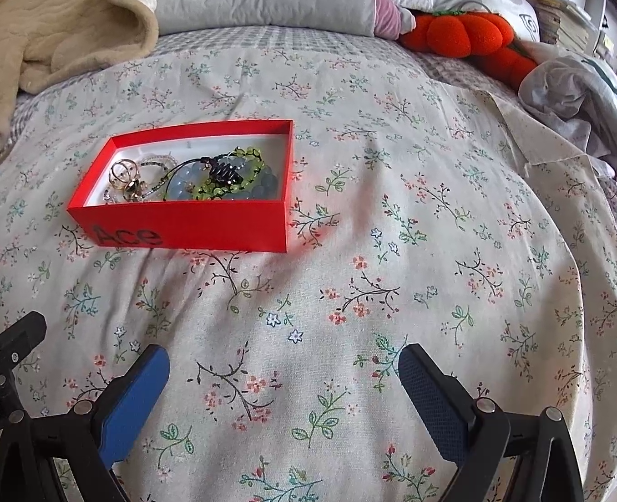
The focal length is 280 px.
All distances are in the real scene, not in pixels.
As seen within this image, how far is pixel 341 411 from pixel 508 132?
0.471 metres

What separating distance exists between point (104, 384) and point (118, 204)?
0.425ft

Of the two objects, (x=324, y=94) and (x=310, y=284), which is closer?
(x=310, y=284)

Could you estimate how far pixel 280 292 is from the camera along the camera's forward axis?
189 mm

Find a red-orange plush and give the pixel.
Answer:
(467, 35)

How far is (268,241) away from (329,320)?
0.230 ft

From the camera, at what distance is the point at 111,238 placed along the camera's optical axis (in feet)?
0.644

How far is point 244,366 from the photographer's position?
160 mm

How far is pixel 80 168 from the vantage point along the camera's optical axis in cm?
25.7

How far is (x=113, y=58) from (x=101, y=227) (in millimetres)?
439

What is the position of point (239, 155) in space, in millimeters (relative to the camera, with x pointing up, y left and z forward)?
(74, 51, 201)

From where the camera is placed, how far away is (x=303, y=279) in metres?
0.195

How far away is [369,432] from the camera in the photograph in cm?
14.1

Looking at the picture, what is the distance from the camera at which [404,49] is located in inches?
22.85

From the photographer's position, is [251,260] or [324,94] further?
[324,94]

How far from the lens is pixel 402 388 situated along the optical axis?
0.161 metres

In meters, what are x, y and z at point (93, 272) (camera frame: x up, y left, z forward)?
(-0.016, 0.186, 0.190)

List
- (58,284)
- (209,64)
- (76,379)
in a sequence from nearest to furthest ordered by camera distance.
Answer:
(76,379) → (58,284) → (209,64)

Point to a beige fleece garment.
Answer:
(49, 37)
